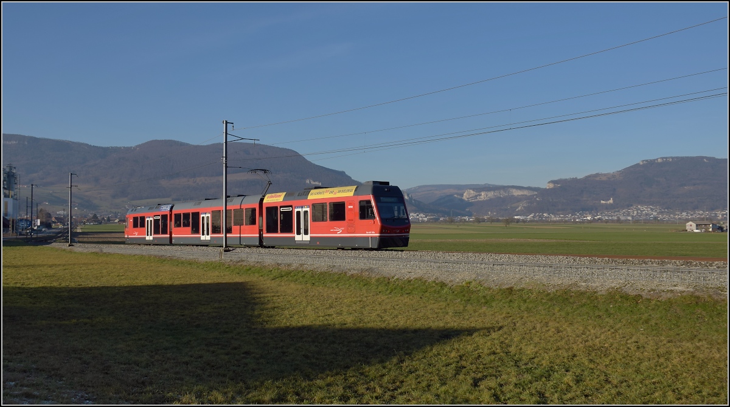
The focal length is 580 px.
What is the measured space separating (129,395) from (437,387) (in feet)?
17.1

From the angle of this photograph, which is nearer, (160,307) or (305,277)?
(160,307)

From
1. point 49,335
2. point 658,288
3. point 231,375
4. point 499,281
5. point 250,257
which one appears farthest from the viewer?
point 250,257

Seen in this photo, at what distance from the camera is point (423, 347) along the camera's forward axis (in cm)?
1338

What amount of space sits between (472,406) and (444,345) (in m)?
4.13

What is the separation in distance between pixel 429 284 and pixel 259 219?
18492 millimetres

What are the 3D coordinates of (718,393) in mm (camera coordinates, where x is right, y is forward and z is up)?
(6092, 9961, -3285)

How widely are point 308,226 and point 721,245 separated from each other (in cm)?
4924

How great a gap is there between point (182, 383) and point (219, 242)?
33314mm

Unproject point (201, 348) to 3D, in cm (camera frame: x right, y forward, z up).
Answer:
(-373, 1316, -331)

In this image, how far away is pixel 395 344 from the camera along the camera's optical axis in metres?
13.8

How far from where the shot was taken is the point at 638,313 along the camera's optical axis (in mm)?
15867

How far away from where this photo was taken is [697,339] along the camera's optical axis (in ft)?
44.4

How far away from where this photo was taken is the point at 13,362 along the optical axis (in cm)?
1098

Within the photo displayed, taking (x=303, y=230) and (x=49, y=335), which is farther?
(x=303, y=230)

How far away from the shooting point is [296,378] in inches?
427

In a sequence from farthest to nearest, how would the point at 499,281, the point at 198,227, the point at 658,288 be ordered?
the point at 198,227, the point at 499,281, the point at 658,288

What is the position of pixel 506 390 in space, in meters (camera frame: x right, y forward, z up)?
(2.50, 10.22, -3.32)

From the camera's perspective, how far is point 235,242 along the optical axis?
1602 inches

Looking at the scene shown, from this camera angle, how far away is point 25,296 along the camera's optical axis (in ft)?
69.3

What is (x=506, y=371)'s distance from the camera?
11375mm

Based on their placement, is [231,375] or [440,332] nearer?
[231,375]

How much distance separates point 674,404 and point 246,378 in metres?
7.40
